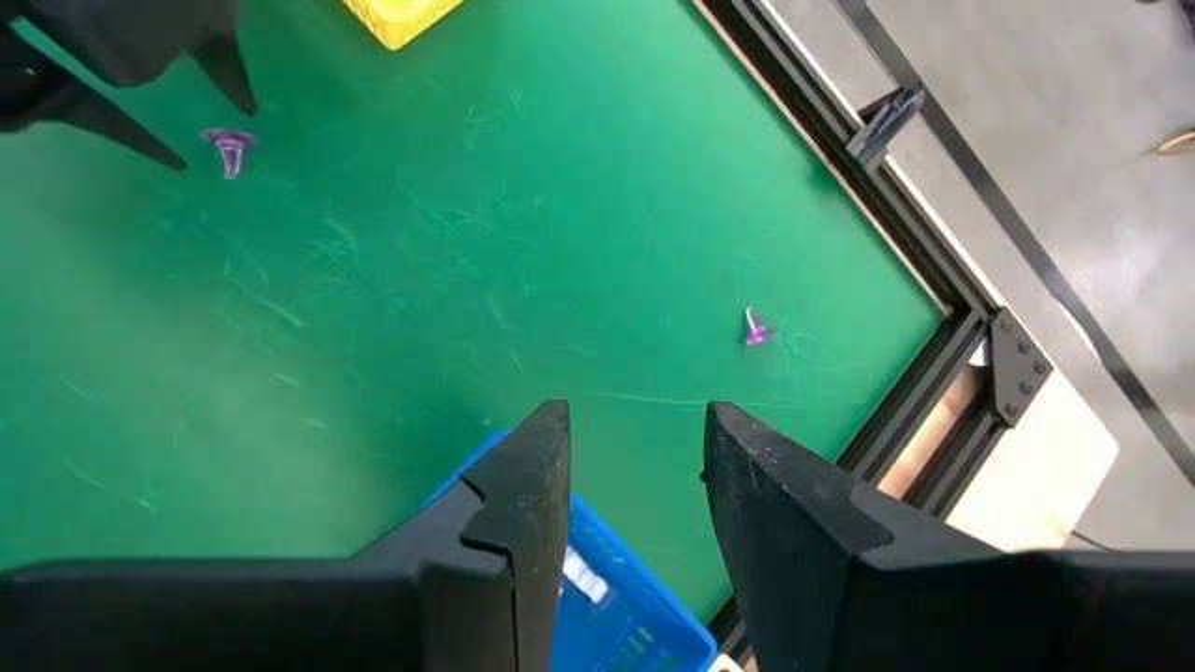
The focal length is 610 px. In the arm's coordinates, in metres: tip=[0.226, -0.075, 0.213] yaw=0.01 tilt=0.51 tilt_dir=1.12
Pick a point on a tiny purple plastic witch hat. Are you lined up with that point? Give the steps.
Tiny purple plastic witch hat: at (234, 140)
Where the gripper would land: (516, 405)
Error right in the image ≈ -0.142 m
Error up in the image ≈ 0.128 m
Image right, in the arm's axes = (cos(yaw), sin(yaw)) = (cos(0.01), sin(0.01)) = (1.000, 0.010)
Image up, in the arm's axes = (-sin(yaw), cos(yaw)) = (-0.010, 1.000)
Move = error right × image right + error up × image up = -0.142 × (1.000, 0.010) + 0.128 × (-0.010, 1.000) = (-0.143, 0.127) m
New position = tip + move = (0.226, -0.075) + (-0.143, 0.127) = (0.083, 0.052) m
Distance to move = √((-0.143)² + 0.127²) = 0.191 m
Lined up (within 0.02 m)? 0.191 ≥ 0.02, so no
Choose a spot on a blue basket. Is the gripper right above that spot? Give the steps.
Blue basket: at (632, 631)
Where the gripper would land: (516, 405)
Error right in the image ≈ 0.063 m
Error up in the image ≈ -0.121 m
Image right, in the arm's axes = (cos(yaw), sin(yaw)) = (cos(0.01), sin(0.01)) = (1.000, 0.010)
Image up, in the arm's axes = (-sin(yaw), cos(yaw)) = (-0.010, 1.000)
Move = error right × image right + error up × image up = 0.063 × (1.000, 0.010) + (-0.121) × (-0.010, 1.000) = (0.064, -0.120) m
New position = tip + move = (0.226, -0.075) + (0.064, -0.120) = (0.290, -0.195) m
Distance to move = √(0.064² + (-0.120)²) = 0.136 m
Lined up (within 0.02 m)? 0.136 ≥ 0.02, so no
